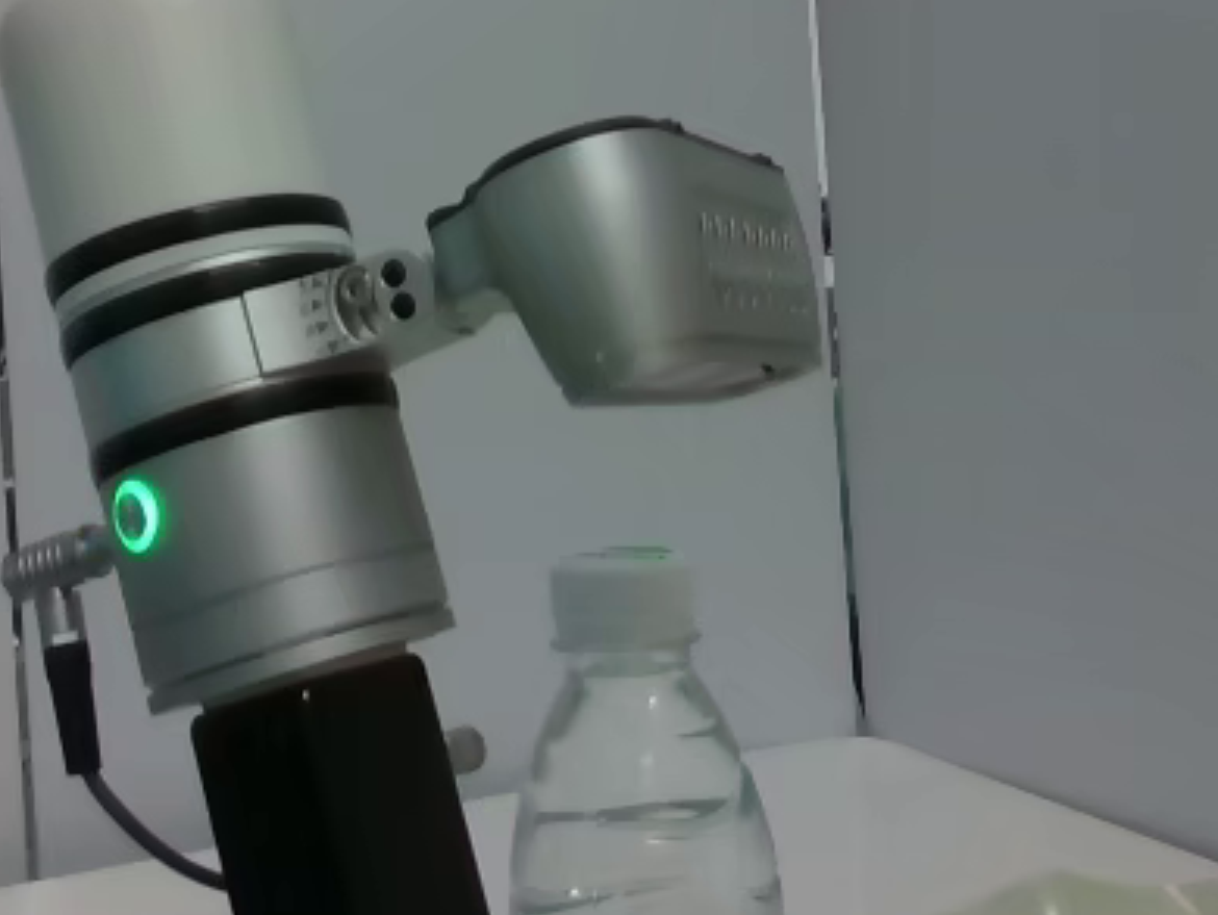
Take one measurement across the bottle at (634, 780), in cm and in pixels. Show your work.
True span ≈ 5.1 cm
Opposite edges: (526, 780), (754, 780)
Span in the image = 754 − 526 = 228 px
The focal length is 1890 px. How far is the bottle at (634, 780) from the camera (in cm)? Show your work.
Distance = focal length × true span ÷ span in the image = 1890 × 5.1 ÷ 228 = 42.3 cm
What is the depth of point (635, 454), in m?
0.934
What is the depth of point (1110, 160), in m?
0.778
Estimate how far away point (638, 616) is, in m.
0.408
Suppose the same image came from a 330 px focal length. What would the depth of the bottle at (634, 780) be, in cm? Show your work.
Distance = focal length × true span ÷ span in the image = 330 × 5.1 ÷ 228 = 7.4 cm
